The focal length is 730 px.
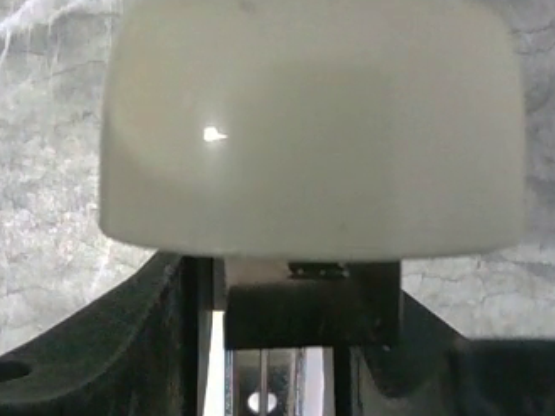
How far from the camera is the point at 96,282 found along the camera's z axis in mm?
179

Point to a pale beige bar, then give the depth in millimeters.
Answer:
(314, 120), 83 millimeters

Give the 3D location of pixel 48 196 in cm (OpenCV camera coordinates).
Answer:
(-5.3, -0.3, 17.1)

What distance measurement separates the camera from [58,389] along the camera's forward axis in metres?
0.066

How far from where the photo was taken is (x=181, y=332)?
0.106 metres

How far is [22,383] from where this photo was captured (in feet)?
0.233

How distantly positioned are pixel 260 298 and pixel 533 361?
0.068 metres

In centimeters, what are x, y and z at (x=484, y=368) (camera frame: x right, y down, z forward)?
(1.0, 0.8, 3.6)

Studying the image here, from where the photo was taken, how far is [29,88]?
0.161 m

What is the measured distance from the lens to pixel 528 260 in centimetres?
17.2

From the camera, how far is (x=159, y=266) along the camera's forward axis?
11.8 centimetres

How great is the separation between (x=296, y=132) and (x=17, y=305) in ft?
0.405

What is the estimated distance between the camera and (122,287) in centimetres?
10.9
